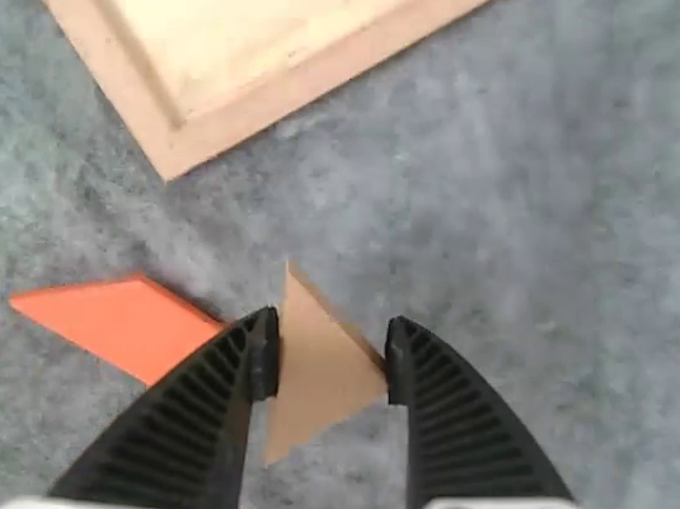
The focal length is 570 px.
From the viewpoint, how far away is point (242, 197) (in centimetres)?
16.9

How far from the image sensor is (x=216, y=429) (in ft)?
0.309

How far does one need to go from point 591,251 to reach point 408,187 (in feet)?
0.234

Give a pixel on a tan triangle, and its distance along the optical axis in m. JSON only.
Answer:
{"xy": [318, 381], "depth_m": 0.123}

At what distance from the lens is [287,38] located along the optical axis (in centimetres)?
15.4

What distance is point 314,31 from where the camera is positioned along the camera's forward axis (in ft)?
0.507

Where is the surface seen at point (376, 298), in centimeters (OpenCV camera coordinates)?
(1.2, 1.5, 18.8)

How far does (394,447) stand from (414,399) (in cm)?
11.6

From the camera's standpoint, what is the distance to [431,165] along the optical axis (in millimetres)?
175

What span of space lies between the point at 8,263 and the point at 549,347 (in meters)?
0.178

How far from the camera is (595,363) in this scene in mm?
215

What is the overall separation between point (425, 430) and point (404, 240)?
94 millimetres

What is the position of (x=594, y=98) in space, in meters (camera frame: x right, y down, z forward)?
(0.079, -0.049, 0.178)

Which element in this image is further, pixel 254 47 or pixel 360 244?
pixel 360 244

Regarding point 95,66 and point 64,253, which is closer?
point 95,66

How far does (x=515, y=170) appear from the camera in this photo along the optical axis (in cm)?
18.1

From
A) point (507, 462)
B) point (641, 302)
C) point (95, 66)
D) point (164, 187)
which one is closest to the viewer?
point (507, 462)

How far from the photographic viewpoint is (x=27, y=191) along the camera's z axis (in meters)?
0.158
